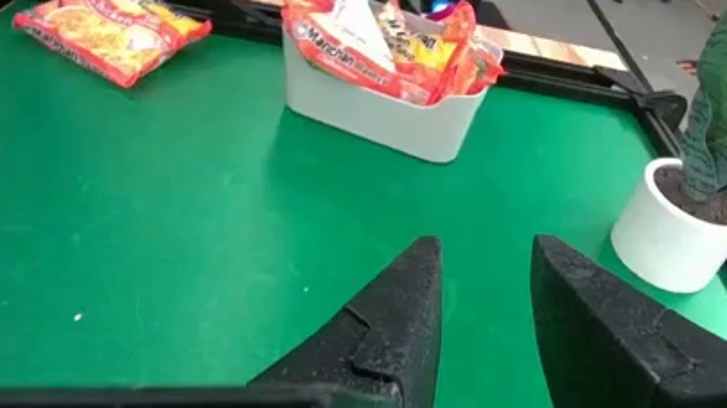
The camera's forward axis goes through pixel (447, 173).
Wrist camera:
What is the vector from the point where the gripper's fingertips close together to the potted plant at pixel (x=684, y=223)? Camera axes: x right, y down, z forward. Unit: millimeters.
(173, 20, 344)
